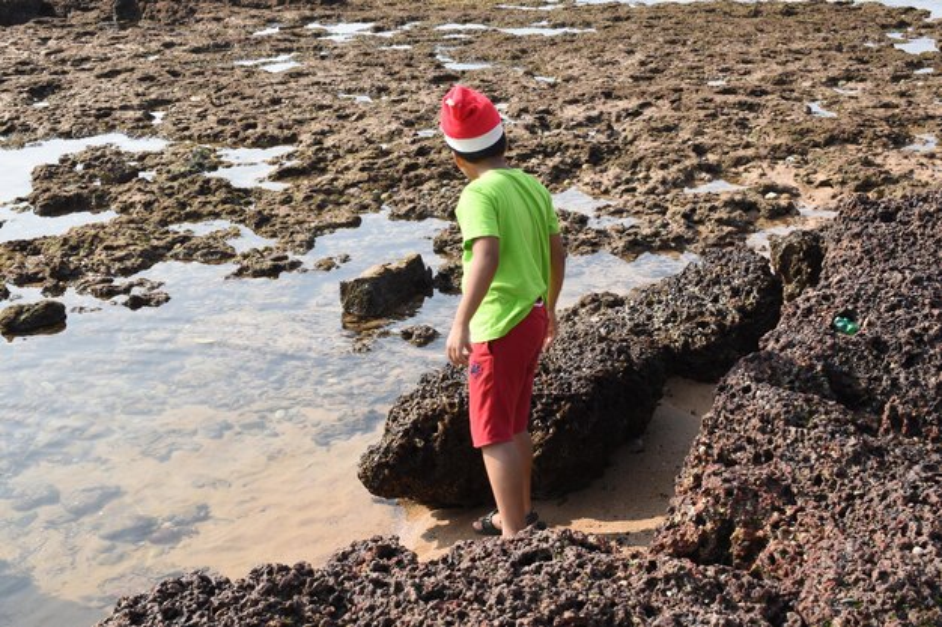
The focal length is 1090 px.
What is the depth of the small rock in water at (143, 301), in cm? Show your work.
Endpoints: (121, 304), (171, 297)
True span ≈ 40.5 cm
Apparent span = √((171 - 121)² + (304 - 297)²) = 50 px
Distance from the camera = focal length · true span / apparent span = 1090 · 40.5 / 50 = 882.9 cm
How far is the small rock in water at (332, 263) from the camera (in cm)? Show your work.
Endpoints: (313, 266), (350, 259)
True span ≈ 33.1 cm
Apparent span = √((350 - 313)² + (266 - 259)²) = 38 px
Distance from the camera = focal length · true span / apparent span = 1090 · 33.1 / 38 = 949.4 cm
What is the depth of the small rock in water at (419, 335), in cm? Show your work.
Endpoints: (401, 339), (439, 332)
True span ≈ 27.6 cm
Apparent span = √((439 - 401)² + (339 - 332)²) = 39 px
Distance from the camera = focal length · true span / apparent span = 1090 · 27.6 / 39 = 771.4 cm
